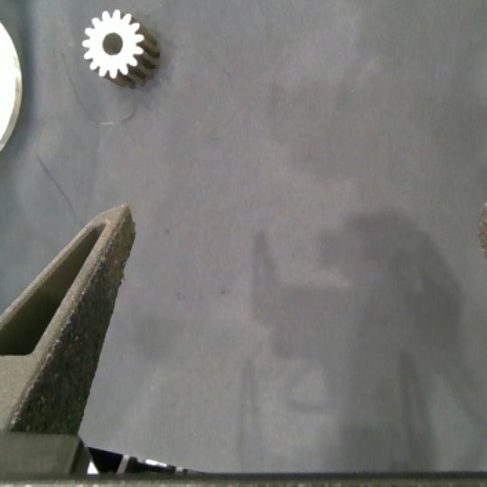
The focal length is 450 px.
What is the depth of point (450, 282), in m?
0.274
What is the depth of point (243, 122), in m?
0.293
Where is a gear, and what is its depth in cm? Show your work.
Pixel: (122, 46)
Opposite edges: (100, 75), (140, 25)
Span in pixels = √((140 - 100)² + (75 - 25)²) = 64 px
Actual span ≈ 4.1 cm
Depth = focal length × actual span / span in pixels = 450 × 4.1 / 64 = 28.8 cm
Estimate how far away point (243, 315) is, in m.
0.300
